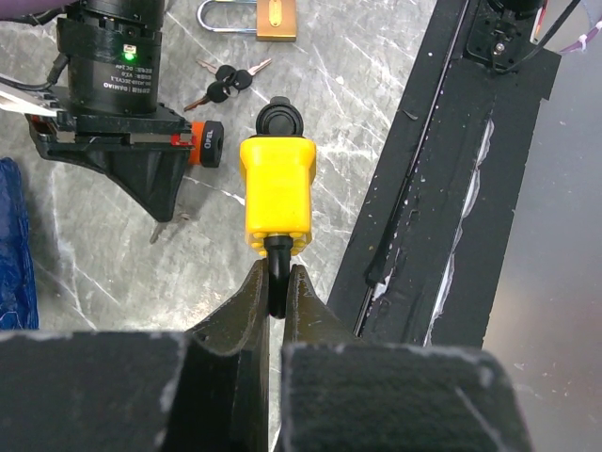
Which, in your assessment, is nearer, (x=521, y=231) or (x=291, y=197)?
(x=291, y=197)

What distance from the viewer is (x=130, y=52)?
0.757 ft

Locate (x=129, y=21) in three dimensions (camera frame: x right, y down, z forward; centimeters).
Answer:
(-10.4, -12.7, 22.3)

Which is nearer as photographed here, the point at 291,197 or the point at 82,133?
the point at 291,197

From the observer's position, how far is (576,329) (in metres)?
0.370

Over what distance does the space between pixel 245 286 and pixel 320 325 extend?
35mm

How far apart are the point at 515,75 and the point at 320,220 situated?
0.963 ft

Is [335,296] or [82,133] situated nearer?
[82,133]

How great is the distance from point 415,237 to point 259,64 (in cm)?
25.9

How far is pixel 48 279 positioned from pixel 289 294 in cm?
34.5

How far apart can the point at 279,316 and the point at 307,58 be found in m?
0.396

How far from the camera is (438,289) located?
14.59 inches

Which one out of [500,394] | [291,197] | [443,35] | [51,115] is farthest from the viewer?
[443,35]

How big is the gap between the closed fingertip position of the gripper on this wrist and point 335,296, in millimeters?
230

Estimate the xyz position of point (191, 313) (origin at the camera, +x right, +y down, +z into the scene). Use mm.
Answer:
(-105, 82, 356)

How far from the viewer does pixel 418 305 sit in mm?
367

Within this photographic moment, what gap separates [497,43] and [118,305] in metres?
0.504

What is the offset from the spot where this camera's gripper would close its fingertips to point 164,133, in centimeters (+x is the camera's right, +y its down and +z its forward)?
(-9.1, -8.6, 11.4)

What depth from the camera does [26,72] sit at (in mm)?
399

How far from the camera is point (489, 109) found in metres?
0.418

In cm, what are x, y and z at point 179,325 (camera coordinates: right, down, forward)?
(-11.6, 9.3, 35.2)

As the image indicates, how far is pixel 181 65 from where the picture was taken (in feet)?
1.350

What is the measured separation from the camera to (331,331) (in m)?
0.081

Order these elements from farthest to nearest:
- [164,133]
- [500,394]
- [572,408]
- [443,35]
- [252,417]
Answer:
[443,35] > [572,408] > [164,133] > [252,417] > [500,394]

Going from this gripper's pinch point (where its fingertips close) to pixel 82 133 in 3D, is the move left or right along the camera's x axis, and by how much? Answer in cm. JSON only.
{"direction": "left", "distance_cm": 13.5}

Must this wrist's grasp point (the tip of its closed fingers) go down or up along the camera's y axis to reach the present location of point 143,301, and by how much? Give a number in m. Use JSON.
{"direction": "down", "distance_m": 0.053}

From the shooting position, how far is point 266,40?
0.423 m
